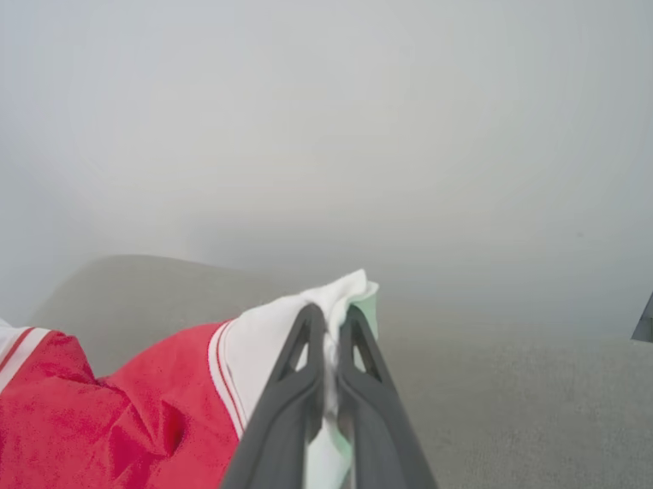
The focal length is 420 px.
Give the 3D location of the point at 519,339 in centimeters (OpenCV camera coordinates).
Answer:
(17.9, 8.9, 39.0)

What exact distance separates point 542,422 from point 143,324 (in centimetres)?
43.2

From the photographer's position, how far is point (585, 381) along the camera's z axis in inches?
13.75

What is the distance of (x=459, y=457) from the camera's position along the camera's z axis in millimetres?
326

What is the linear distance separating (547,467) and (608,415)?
0.069m

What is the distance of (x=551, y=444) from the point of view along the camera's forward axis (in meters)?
0.319

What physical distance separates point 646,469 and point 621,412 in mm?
43

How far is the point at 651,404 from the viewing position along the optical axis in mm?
327

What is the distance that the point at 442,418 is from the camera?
0.349 m

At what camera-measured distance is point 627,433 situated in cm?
31.4

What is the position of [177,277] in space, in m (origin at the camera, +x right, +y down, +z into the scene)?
(-0.198, 0.044, 0.557)

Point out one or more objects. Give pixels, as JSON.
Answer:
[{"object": "garment", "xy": [62, 440]}]

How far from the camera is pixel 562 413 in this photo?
33.4 cm

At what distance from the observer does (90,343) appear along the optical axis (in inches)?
19.96
